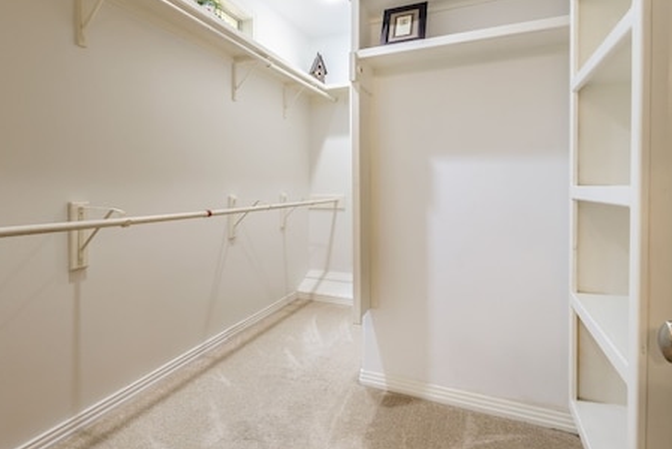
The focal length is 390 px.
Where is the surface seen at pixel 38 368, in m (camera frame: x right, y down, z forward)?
(-1.19, 0.57, 1.45)

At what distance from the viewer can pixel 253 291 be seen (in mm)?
2936

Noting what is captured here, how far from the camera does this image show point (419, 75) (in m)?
1.93

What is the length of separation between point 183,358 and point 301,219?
1.75 meters

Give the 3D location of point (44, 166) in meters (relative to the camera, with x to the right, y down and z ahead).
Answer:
(-1.18, -0.23, 1.41)

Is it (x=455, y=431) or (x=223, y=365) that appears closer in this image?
(x=455, y=431)

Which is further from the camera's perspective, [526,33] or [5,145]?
[526,33]

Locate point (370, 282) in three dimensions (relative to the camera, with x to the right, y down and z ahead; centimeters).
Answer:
(16, 29, 206)

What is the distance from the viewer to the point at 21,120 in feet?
4.33

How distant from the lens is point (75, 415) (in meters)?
1.61

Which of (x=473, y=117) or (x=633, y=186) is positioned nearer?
(x=633, y=186)

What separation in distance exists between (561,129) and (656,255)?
117 cm

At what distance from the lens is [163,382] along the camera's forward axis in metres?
2.04

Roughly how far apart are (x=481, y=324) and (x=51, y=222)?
6.43ft

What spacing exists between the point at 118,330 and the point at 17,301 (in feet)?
1.71

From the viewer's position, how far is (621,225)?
1.43 meters

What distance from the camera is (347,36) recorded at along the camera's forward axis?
145 inches

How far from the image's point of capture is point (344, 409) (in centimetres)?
191

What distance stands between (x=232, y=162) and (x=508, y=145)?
66.2 inches

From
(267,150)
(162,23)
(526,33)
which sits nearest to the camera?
(526,33)

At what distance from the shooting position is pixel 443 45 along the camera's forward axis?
5.62 feet

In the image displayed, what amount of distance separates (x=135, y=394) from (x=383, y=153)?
176cm

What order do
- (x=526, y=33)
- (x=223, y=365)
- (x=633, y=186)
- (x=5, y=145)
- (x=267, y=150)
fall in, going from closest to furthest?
(x=633, y=186) → (x=5, y=145) → (x=526, y=33) → (x=223, y=365) → (x=267, y=150)
